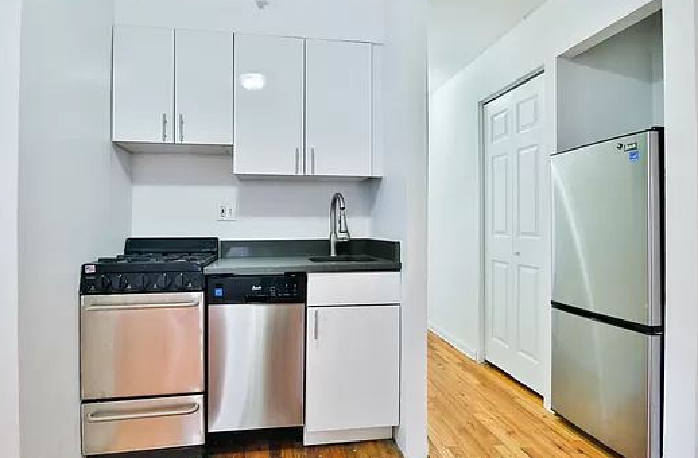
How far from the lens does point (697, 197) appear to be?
1.84m

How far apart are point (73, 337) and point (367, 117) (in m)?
1.82

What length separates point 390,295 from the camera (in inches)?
90.4

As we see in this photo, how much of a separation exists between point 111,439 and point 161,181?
141 cm

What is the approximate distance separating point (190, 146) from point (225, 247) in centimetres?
63

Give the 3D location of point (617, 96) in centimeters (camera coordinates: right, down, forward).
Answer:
(164, -81, 279)

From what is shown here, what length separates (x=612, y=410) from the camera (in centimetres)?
221

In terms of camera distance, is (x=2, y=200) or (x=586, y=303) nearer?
(x=2, y=200)

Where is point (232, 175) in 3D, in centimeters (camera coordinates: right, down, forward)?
(-72, -33, 282)

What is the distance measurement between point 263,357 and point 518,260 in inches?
78.1

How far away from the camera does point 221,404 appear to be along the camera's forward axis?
7.14 feet

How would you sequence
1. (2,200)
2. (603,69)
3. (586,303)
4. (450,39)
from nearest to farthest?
(2,200)
(586,303)
(603,69)
(450,39)

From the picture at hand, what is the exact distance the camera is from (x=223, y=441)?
7.65 ft

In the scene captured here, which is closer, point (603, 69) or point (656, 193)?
point (656, 193)

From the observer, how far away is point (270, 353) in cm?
221

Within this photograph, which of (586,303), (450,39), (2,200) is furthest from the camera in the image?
(450,39)

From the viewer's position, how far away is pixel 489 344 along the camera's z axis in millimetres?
3699

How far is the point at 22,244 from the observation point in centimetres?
156

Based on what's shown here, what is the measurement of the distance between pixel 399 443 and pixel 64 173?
1959 mm

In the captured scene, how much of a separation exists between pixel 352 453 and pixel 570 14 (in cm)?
267

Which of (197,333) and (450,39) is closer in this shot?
(197,333)

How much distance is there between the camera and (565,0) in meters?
2.68

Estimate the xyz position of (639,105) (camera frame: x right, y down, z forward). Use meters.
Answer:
(1.78, -0.75, 2.80)
